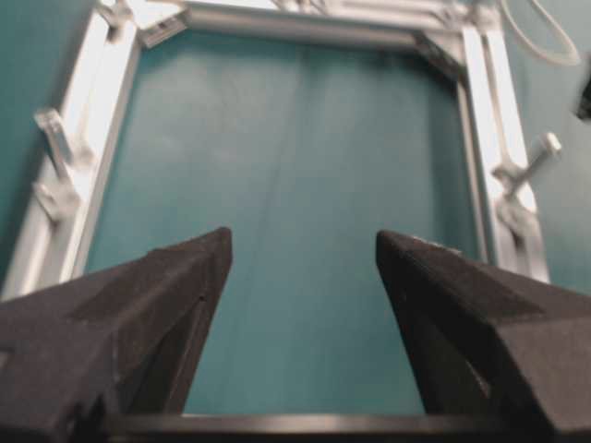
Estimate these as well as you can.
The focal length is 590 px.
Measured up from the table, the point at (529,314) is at 26.4 centimetres.
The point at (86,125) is 2.6 centimetres above the table.
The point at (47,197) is 3.3 centimetres above the table.
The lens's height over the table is 32.7 centimetres.
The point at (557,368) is 27.0 centimetres above the table.
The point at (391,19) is 2.6 centimetres above the table.
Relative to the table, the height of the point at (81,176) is 3.2 centimetres.
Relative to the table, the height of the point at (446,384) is 22.7 centimetres.
